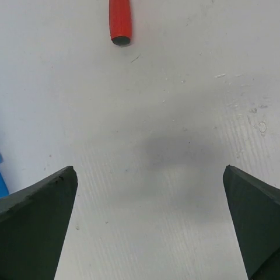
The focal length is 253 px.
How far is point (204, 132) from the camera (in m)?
0.25
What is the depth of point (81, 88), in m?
0.28
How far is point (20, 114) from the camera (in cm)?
29.4
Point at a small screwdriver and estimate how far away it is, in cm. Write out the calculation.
Location: (120, 23)
Edge pixels: (109, 23), (132, 23)
Apparent size = 132 - 109 = 23 px
Real size ≈ 2.3 cm
Distance from the camera = focal length · real size / apparent size = 253 · 2.3 / 23 = 25.3 cm
